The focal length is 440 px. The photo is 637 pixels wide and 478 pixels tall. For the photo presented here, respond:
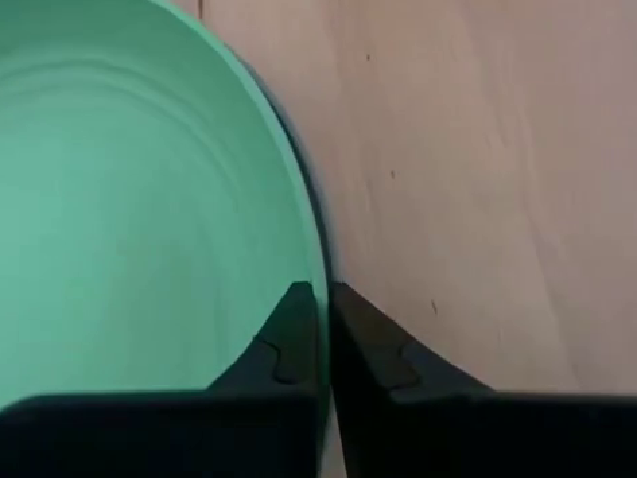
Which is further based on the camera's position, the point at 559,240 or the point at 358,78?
the point at 358,78

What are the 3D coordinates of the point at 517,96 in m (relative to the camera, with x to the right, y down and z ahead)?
(0.066, -0.048, 0.151)

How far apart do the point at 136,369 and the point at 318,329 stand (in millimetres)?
93

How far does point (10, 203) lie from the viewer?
6.40 inches

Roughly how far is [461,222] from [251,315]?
2.92 inches

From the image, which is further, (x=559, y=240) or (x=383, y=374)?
(x=559, y=240)

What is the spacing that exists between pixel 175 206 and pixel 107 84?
0.187 feet

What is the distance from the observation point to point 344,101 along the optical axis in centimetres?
16.2

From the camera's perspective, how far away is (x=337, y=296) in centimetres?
9.7

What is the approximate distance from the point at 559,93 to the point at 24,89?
0.647 feet

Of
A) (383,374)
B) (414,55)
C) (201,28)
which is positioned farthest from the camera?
(414,55)

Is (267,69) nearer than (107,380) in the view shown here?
No

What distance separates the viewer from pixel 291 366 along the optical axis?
2.57 inches

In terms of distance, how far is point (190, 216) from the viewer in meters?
0.15

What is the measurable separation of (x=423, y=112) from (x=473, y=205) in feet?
0.12

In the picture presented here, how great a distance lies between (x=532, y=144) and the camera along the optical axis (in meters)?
0.15

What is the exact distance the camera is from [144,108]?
156 millimetres

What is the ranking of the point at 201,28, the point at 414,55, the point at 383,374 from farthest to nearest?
1. the point at 414,55
2. the point at 201,28
3. the point at 383,374

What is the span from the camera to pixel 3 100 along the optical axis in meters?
0.17

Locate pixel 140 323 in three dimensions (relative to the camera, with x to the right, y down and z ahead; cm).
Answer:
(-6.2, 3.0, 14.8)

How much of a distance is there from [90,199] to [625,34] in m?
0.19

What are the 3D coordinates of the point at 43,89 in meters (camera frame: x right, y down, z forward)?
(-0.110, -0.060, 0.164)

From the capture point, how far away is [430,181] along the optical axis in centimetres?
15.1
